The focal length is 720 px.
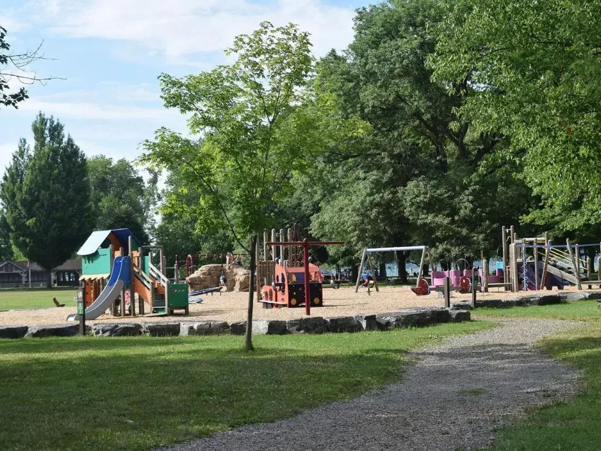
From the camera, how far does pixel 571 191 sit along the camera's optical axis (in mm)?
20294

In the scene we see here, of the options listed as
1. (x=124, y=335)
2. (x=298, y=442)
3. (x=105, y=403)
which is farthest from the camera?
(x=124, y=335)

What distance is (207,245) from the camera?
79.7 m

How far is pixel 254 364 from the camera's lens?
41.1 feet

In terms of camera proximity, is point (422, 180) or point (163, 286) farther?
point (422, 180)

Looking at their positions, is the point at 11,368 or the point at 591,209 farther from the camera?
the point at 591,209

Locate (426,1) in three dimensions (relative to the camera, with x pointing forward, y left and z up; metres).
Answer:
(44.77, -7.83, 13.85)

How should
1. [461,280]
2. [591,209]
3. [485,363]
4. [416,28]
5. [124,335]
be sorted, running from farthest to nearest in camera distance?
[416,28] > [461,280] > [591,209] > [124,335] > [485,363]

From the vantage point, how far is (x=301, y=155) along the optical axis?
51.3 ft

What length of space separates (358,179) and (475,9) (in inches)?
1232

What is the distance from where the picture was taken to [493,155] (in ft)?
71.6

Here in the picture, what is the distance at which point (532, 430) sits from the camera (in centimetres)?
711

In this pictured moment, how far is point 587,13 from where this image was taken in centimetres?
1398

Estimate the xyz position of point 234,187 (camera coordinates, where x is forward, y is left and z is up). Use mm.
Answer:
(14574, 1332, 764)

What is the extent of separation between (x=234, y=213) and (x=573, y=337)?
7733mm

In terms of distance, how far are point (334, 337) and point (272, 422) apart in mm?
8777

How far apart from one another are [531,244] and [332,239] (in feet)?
51.8

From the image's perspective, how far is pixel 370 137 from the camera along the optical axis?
46984mm

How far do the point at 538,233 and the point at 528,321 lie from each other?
30681mm

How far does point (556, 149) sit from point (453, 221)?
28413 mm

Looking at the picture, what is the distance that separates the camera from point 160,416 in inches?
329

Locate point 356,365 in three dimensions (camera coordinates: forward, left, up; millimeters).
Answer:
(12291, -959, -2382)

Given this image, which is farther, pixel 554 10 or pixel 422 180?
pixel 422 180
